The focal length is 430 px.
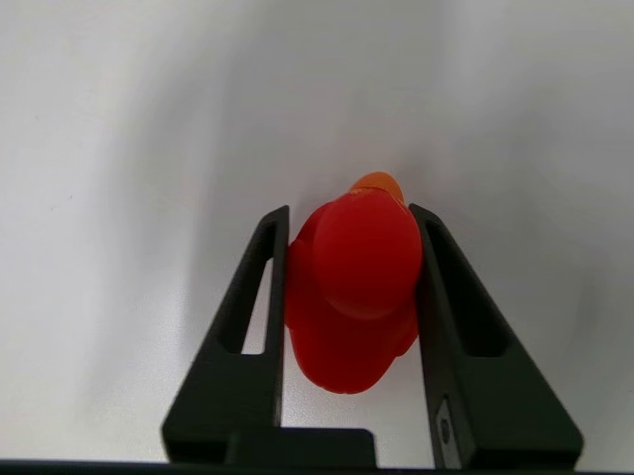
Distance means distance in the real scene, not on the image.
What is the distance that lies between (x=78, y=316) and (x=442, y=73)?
15.6 centimetres

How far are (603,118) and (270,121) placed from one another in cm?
12.1

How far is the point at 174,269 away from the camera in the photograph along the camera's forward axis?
14.8cm

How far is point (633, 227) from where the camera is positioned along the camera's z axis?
15.2cm

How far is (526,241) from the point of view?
0.495 feet

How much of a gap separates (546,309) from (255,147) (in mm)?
117

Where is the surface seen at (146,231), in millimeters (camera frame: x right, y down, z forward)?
(-61, -2, 150)

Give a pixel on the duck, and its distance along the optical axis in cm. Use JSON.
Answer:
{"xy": [352, 289], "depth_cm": 10.4}

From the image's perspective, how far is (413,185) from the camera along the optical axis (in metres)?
0.153

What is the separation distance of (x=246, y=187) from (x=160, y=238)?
35mm

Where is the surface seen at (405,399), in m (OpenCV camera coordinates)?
(0.030, 0.055, 0.144)

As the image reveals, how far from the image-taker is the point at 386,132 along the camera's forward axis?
154 millimetres

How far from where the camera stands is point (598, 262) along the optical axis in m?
0.151

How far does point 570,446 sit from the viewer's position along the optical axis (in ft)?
0.218

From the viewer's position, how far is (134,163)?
152mm
